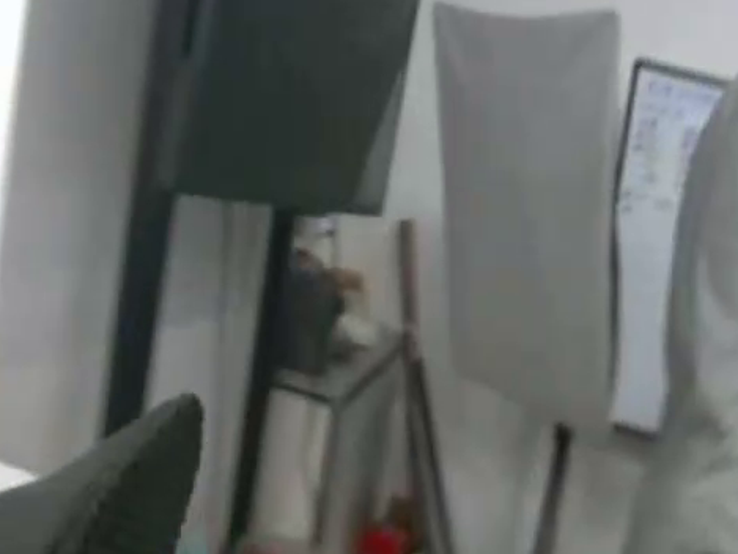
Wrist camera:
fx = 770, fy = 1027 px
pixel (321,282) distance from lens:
77.6in
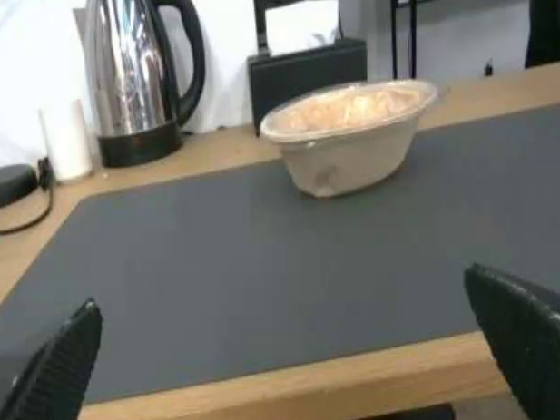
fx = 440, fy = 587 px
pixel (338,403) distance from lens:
9.7in
